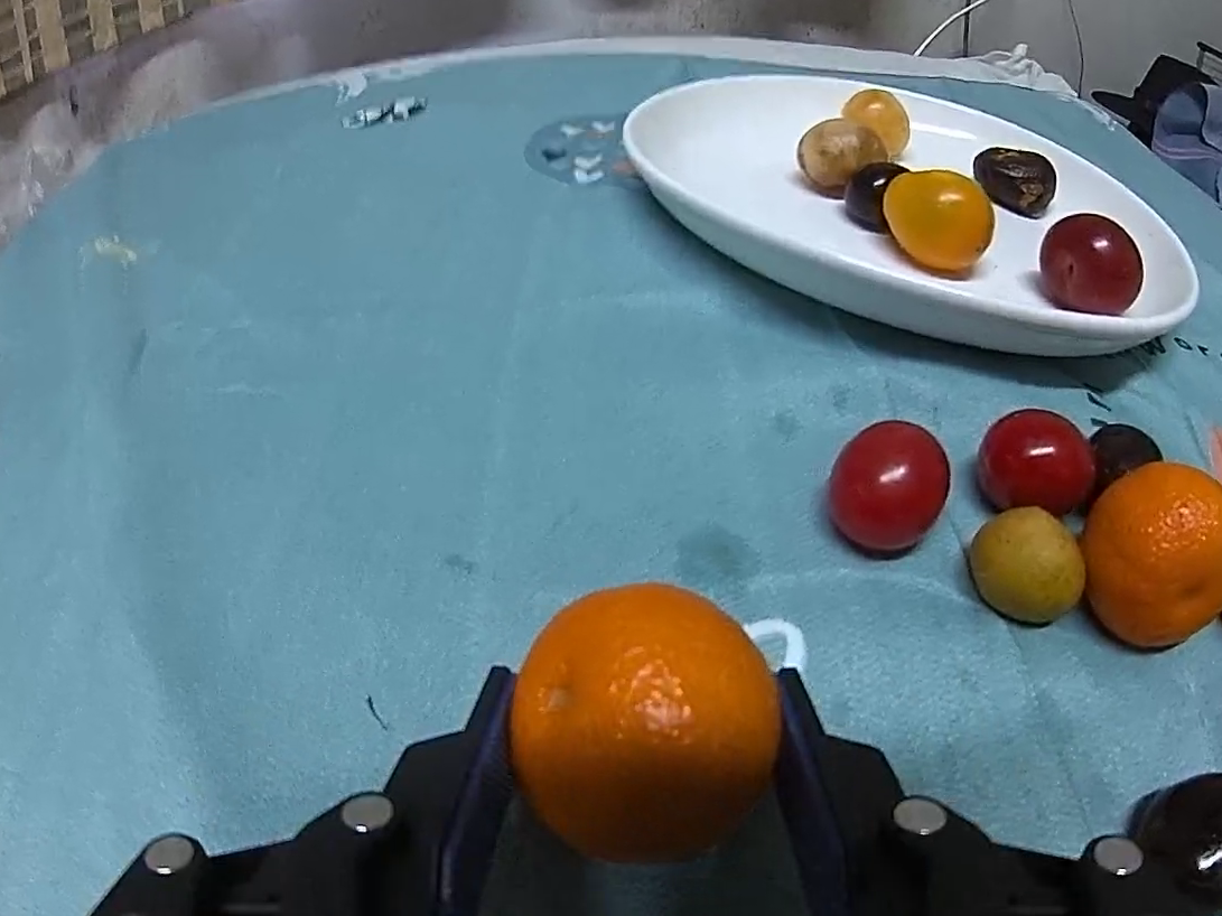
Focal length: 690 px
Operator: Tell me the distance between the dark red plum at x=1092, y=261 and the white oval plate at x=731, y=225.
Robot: Around 5.3in
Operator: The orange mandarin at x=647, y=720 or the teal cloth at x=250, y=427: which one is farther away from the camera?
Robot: The teal cloth
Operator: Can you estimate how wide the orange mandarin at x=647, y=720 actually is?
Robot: Around 1.6in
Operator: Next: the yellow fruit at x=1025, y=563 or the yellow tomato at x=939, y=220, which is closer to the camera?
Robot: The yellow fruit
